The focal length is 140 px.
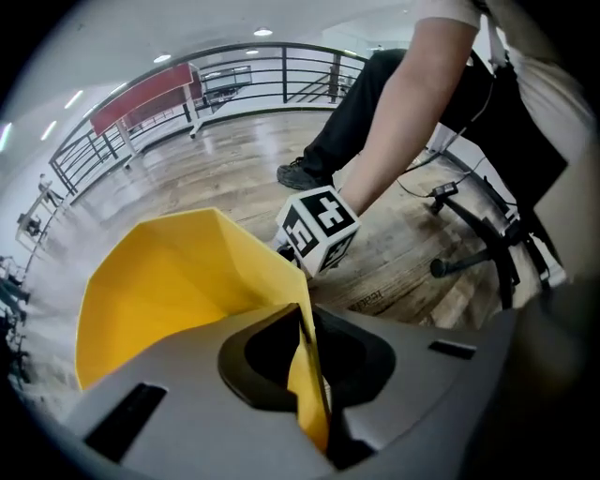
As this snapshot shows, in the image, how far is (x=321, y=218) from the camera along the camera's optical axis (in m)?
0.142

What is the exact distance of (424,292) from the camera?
0.336 meters

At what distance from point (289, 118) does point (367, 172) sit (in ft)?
5.747

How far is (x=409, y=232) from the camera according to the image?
46.3 cm

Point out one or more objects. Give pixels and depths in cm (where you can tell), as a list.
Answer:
- black shoe [300, 173]: 51.3 cm
- red panel [145, 98]
- railing [281, 70]
- floor [235, 159]: 73.7 cm

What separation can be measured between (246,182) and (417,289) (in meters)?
0.773

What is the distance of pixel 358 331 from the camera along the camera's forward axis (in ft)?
0.189

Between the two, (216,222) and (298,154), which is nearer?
(216,222)

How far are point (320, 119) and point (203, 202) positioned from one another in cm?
163.1

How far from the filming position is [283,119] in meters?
1.336

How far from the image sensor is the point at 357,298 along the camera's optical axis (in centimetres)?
33.5

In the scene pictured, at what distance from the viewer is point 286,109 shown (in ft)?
5.442

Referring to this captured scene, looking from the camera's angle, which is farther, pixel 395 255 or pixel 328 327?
pixel 395 255

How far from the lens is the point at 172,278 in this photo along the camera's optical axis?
6.03 inches

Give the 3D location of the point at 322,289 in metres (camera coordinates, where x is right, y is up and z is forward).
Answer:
(0.057, -0.138, 0.350)

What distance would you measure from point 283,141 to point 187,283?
1.063 m

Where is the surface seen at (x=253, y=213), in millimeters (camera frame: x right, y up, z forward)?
(-170, 82, 494)

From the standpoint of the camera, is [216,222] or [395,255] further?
[395,255]
